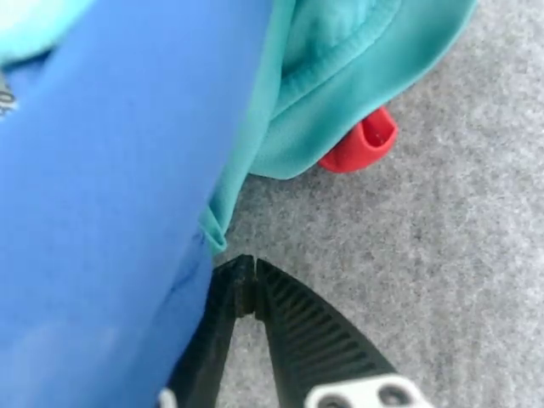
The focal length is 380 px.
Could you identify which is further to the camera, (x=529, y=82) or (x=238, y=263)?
(x=529, y=82)

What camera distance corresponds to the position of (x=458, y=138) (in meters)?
0.145

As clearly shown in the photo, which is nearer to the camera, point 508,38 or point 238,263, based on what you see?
point 238,263

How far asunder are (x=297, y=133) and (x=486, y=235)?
83mm

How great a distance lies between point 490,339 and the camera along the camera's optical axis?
0.138 meters

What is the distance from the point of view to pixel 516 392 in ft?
0.447

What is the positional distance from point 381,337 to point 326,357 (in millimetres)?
59

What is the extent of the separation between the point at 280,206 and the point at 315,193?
0.014m

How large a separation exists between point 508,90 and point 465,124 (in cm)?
2.2

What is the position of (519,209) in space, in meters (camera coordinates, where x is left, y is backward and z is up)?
(-0.089, -0.144, -0.002)

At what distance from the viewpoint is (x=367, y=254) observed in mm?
139

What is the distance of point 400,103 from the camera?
145mm

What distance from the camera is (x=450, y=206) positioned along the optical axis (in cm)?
14.2

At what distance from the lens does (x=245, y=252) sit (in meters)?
0.137

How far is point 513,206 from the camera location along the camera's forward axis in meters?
0.144

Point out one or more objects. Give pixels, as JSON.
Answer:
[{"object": "blue shirt", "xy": [110, 170]}, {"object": "teal hem", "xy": [340, 68]}]

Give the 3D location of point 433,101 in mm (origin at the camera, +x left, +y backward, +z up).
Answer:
(-58, -146, 39)
